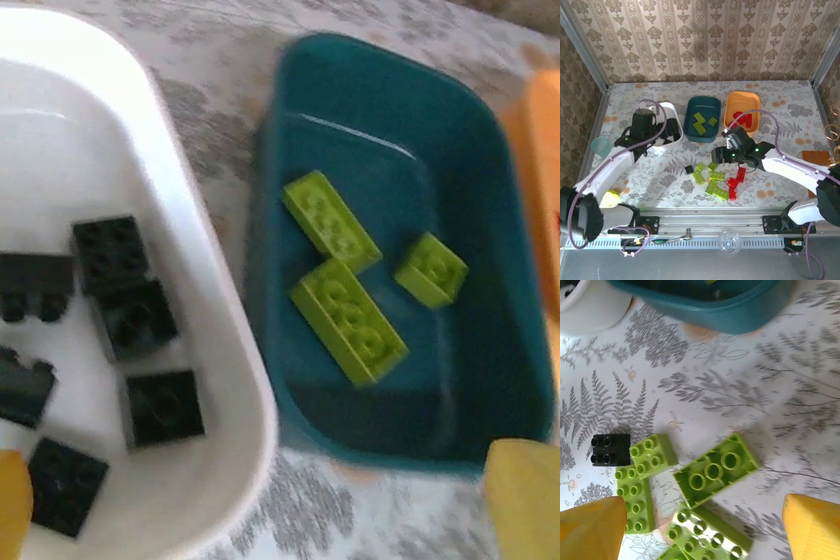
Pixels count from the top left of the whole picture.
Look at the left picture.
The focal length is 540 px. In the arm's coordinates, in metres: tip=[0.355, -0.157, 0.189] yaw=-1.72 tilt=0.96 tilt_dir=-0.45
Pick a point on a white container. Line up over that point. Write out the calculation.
White container: pixel (213, 302)
Spot straight below the gripper: (105, 510)
Error right in the picture ≈ 0.030 m
Error up in the picture ≈ 0.082 m
Picture right, in the arm's axes = (cos(yaw), sin(yaw)) = (cos(-1.72), sin(-1.72)) = (-0.149, -0.989)
Picture up, in the arm's axes = (-sin(yaw), cos(yaw)) = (0.989, -0.149)
Move = error right * picture right + error up * picture up = 0.030 * (-0.149, -0.989) + 0.082 * (0.989, -0.149) = (0.077, -0.042) m
Goal = tip + move = (0.355, -0.157) + (0.077, -0.042) = (0.432, -0.199) m
Distance to move = sqrt(0.077^2 + (-0.042)^2) = 0.088 m
Lined up before moving (within 0.02 m)? 0.088 >= 0.02, so no
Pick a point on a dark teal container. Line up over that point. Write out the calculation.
Dark teal container: pixel (408, 413)
Spot straight below the gripper: (105, 510)
Error right in the picture ≈ 0.166 m
Error up in the picture ≈ 0.052 m
Picture right, in the arm's axes = (cos(yaw), sin(yaw)) = (cos(-1.72), sin(-1.72)) = (-0.149, -0.989)
Picture up, in the arm's axes = (-sin(yaw), cos(yaw)) = (0.989, -0.149)
Move = error right * picture right + error up * picture up = 0.166 * (-0.149, -0.989) + 0.052 * (0.989, -0.149) = (0.027, -0.172) m
Goal = tip + move = (0.355, -0.157) + (0.027, -0.172) = (0.382, -0.329) m
Distance to move = sqrt(0.027^2 + (-0.172)^2) = 0.174 m
Lined up before moving (within 0.02 m)? 0.174 >= 0.02, so no
